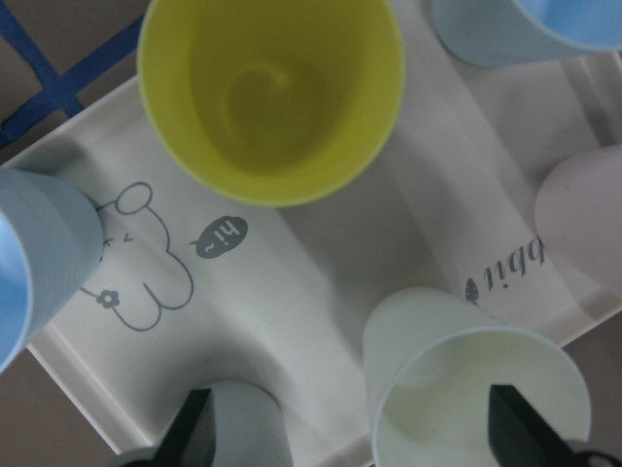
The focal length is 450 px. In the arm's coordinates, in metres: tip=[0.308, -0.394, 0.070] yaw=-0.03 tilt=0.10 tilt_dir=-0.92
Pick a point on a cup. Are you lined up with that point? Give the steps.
Cup: pixel (443, 423)
Where the gripper would land: (329, 323)
Offset right in the picture ≈ 0.050 m
Offset up in the picture ≈ -0.040 m
Picture right, in the arm's axes = (cos(yaw), sin(yaw)) = (cos(-0.03), sin(-0.03)) = (1.000, -0.030)
Picture up, in the arm's axes = (-sin(yaw), cos(yaw)) = (0.030, 1.000)
Move = offset right × picture right + offset up × picture up = 0.050 × (1.000, -0.030) + (-0.040) × (0.030, 1.000) = (0.049, -0.042) m
New position = tip + move = (0.308, -0.394) + (0.049, -0.042) = (0.357, -0.436) m
Distance to move = √(0.049² + (-0.042)²) = 0.065 m
Lined up (within 0.02 m)? 0.065 ≥ 0.02, so no
